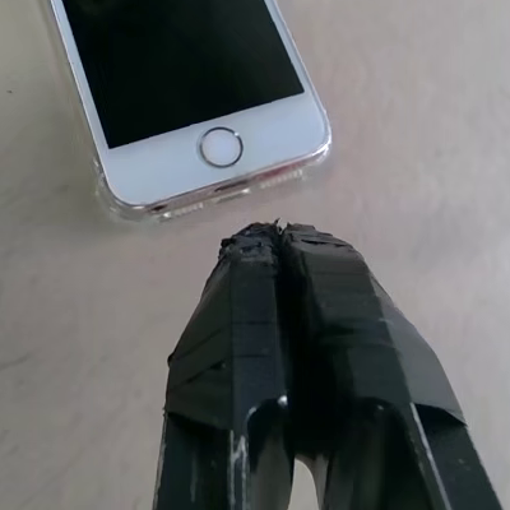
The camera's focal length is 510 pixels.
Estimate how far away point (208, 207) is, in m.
0.131
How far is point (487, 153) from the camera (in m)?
0.142
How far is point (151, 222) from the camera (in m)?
0.129
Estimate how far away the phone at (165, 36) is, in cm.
13.5
